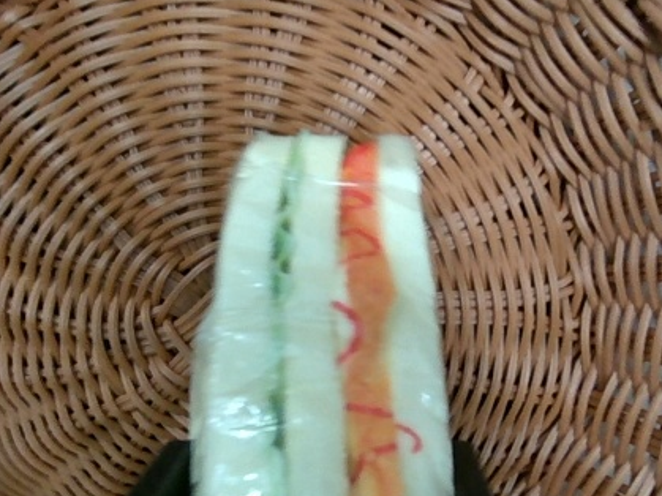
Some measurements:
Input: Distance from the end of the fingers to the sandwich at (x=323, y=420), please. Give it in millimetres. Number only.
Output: 39
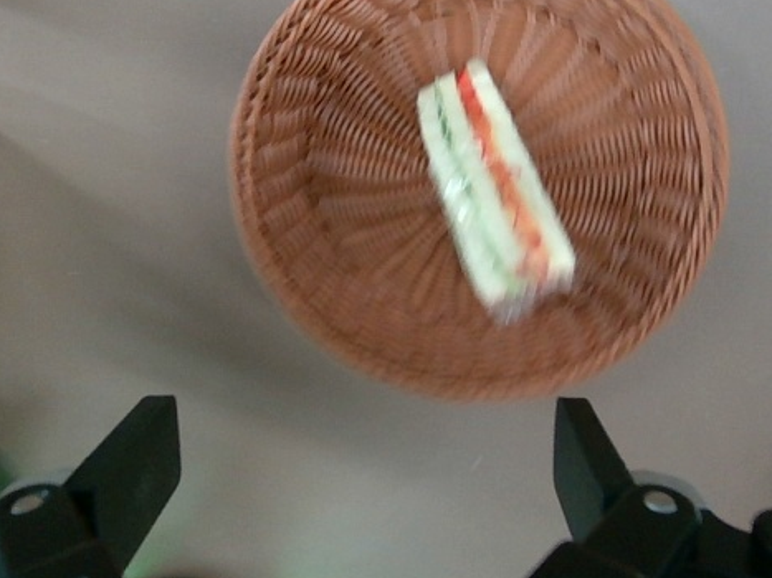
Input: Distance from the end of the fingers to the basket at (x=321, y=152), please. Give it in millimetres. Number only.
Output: 284
